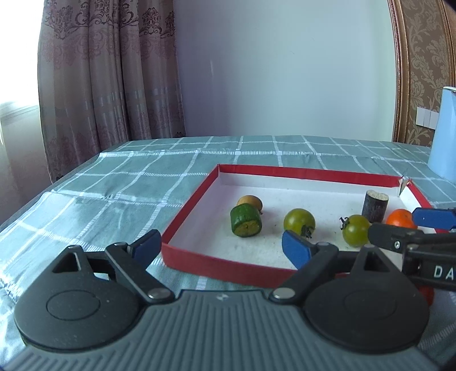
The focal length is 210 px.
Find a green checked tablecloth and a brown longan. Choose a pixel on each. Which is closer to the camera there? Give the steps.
Green checked tablecloth: at (114, 183), depth ~ 37.3 cm
Brown longan: at (250, 201), depth ~ 24.4 cm
Comparison: 24.4 < 37.3
Closer: brown longan
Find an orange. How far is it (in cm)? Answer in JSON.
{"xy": [400, 218], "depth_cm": 17.7}
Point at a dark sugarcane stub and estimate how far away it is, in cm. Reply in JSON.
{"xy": [375, 205], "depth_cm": 21.3}
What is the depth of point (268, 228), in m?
0.238
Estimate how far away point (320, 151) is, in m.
0.467
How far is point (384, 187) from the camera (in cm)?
26.6
